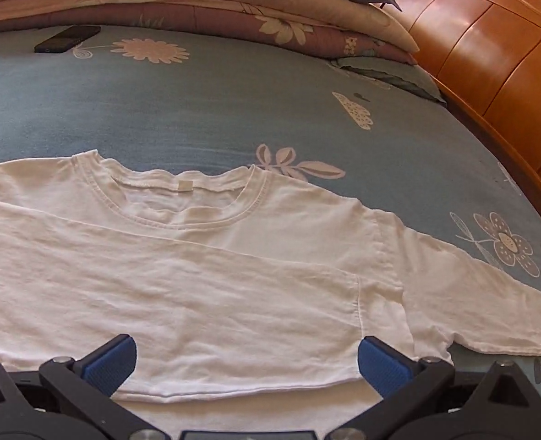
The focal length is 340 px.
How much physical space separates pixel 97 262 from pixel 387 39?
99.5 cm

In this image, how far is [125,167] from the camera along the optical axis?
0.318 metres

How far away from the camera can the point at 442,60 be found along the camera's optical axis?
3.318ft

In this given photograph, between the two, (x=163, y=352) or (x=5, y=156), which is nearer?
(x=163, y=352)

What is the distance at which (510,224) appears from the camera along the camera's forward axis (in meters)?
0.550

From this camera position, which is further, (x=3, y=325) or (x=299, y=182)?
(x=299, y=182)

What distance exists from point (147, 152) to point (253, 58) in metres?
0.444

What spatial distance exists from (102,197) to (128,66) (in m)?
0.323

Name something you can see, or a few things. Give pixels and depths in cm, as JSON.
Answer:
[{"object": "bed", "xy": [206, 100], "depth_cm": 46.7}]

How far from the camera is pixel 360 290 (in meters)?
0.293

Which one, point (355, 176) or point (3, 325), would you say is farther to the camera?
point (355, 176)

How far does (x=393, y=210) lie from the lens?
1.354ft

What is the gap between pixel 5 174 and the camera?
24.5 centimetres

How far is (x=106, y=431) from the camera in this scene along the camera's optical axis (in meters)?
0.055

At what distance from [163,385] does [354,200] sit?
28.1 cm

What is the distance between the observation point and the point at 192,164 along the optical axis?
0.352 m

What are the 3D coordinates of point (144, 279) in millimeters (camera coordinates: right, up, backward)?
(-93, -43, -238)

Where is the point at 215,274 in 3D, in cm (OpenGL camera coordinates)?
(-4.3, -4.2, -26.2)
